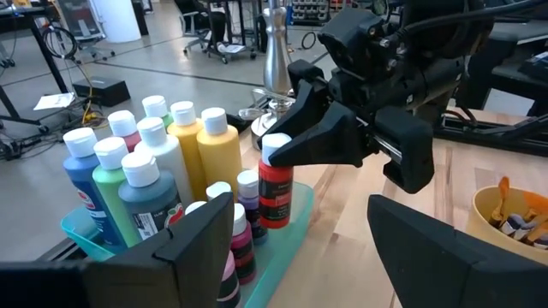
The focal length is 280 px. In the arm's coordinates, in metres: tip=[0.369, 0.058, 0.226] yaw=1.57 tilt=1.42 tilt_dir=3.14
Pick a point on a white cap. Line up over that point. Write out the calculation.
White cap: at (276, 146)
Going straight down, the gripper lands: below the image
Error right in the image ≈ -0.010 m
Error up in the image ≈ 0.127 m
Image right, in the arm's axes = (cos(yaw), sin(yaw)) = (cos(1.57), sin(1.57)) = (0.001, 1.000)
Image up, in the arm's axes = (-sin(yaw), cos(yaw)) = (-1.000, 0.001)
Move = error right × image right + error up × image up = -0.010 × (0.001, 1.000) + 0.127 × (-1.000, 0.001) = (-0.127, -0.010) m
New position = tip + move = (0.369, 0.058) + (-0.127, -0.010) = (0.242, 0.048) m
Length of the move = √((-0.127)² + (-0.010)²) = 0.127 m
Lined up before moving (within 0.02 m)? 0.127 ≥ 0.02, so no
